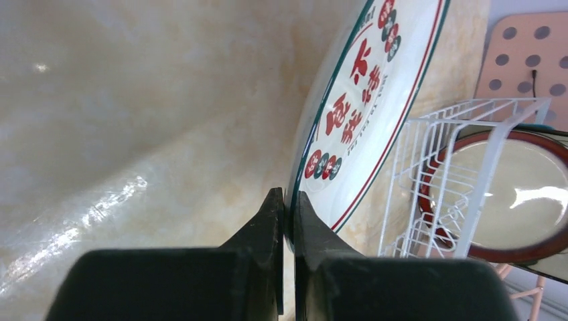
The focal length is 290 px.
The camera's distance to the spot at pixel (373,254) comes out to 0.419 meters.
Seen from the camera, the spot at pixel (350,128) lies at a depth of 0.197 meters.
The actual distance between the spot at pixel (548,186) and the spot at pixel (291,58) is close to 0.401 meters.
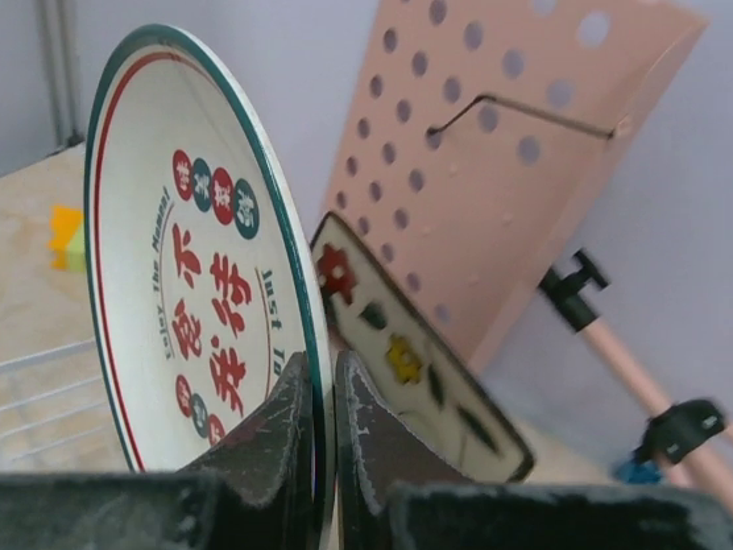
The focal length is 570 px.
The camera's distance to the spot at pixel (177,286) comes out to 0.222 meters.
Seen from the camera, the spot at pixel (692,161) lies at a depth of 0.434 meters.
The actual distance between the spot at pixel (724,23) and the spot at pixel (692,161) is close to 0.095 meters.
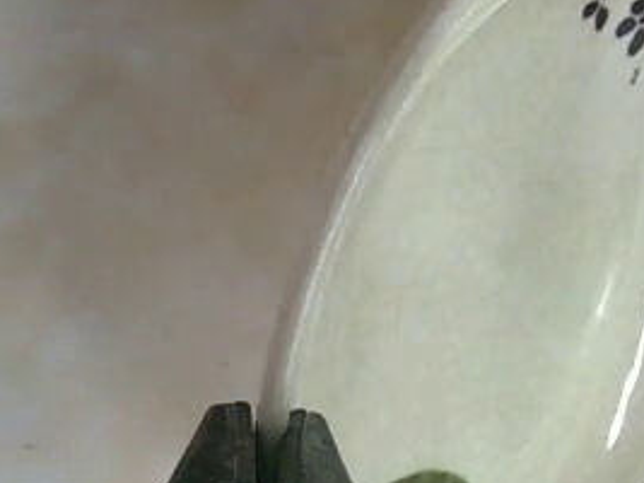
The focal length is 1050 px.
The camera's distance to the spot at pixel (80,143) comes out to 0.214 meters.
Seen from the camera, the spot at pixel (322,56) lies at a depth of 0.242 meters.
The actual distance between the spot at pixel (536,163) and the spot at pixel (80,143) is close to 0.091 meters.
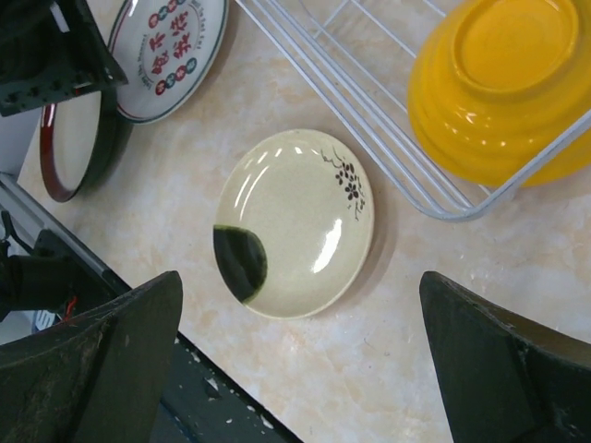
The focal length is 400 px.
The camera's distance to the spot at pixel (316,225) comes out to 0.316 meters.
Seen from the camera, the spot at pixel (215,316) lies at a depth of 0.365 meters.
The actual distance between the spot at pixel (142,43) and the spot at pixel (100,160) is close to 0.151 meters.
